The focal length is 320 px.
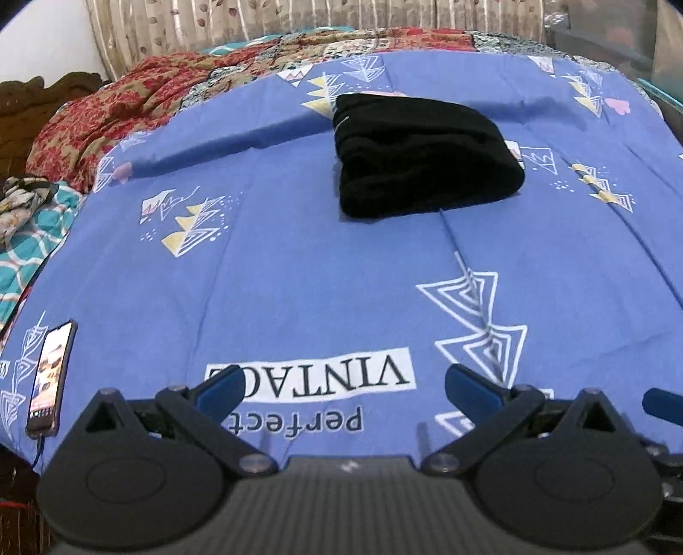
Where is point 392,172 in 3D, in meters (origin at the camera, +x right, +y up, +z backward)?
(0.046, 0.131, -0.321)

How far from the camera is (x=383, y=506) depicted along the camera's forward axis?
4.8 centimetres

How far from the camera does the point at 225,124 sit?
0.529m

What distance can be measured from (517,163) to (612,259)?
158mm

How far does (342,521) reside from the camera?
0.146 ft

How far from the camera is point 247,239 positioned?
1.151ft

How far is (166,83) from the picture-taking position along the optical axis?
0.637 m

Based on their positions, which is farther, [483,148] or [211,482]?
[483,148]

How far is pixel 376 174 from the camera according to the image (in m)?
0.324

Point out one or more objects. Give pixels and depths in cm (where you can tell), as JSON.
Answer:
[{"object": "phone", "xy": [51, 380]}, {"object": "blue patterned bedsheet", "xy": [320, 278], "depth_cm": 29.9}, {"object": "red floral blanket", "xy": [98, 124]}, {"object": "black pants", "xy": [423, 158], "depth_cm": 31.0}, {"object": "teal cloth", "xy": [30, 256]}]

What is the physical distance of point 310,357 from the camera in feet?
0.803

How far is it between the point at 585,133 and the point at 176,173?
844 millimetres

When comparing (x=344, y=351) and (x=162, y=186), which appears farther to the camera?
(x=162, y=186)

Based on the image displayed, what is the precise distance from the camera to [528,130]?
0.482m

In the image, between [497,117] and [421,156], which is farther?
[497,117]

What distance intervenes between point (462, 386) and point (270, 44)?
1194 millimetres

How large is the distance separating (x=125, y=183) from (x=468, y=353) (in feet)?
2.467

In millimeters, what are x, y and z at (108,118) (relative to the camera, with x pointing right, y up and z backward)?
(-651, 479, -569)
